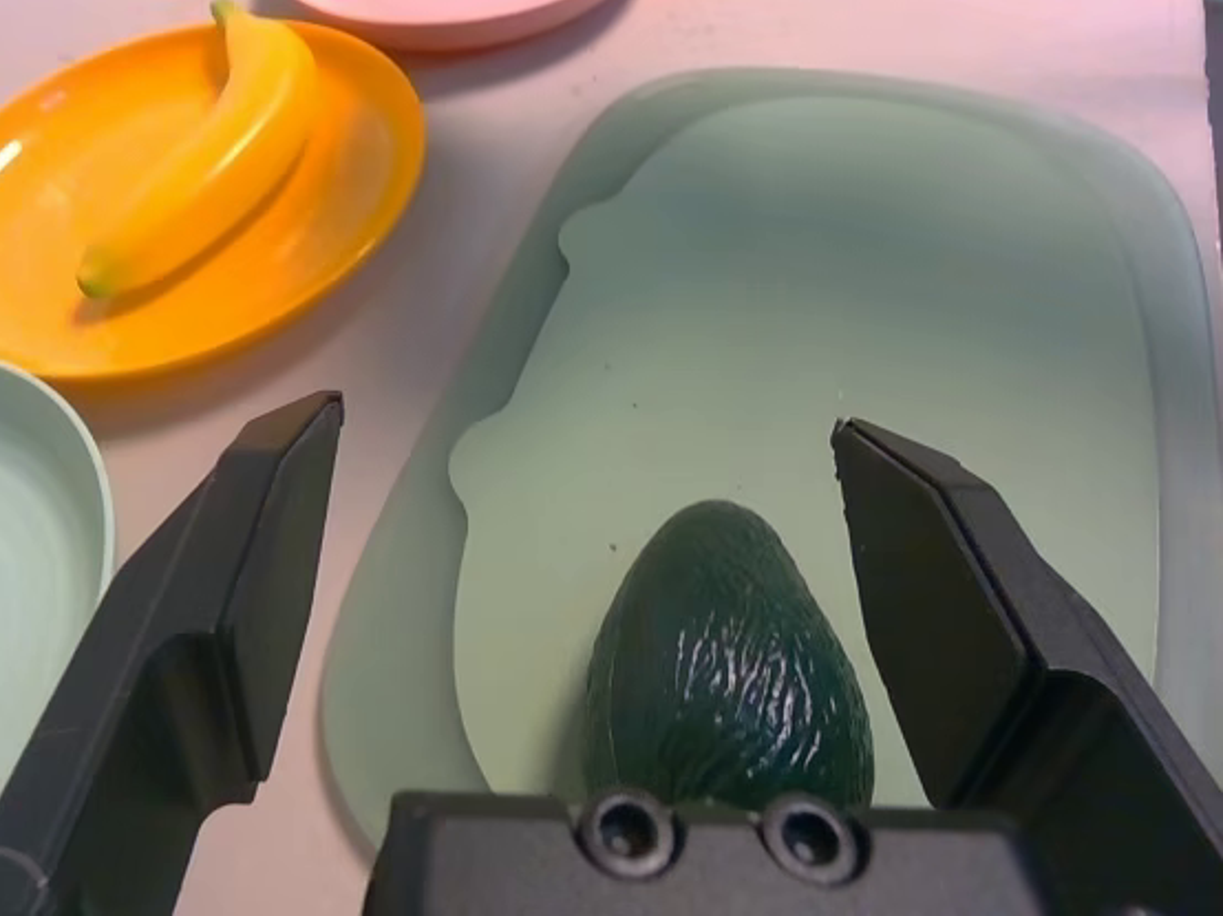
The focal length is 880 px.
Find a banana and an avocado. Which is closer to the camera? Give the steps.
Banana: at (210, 182), depth ≈ 31.0 cm
Avocado: at (725, 700), depth ≈ 14.8 cm
Compare the depths: 14.8 < 31.0
Closer: avocado
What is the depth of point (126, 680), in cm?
7.3
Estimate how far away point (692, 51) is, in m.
0.370
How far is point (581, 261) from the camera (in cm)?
29.8
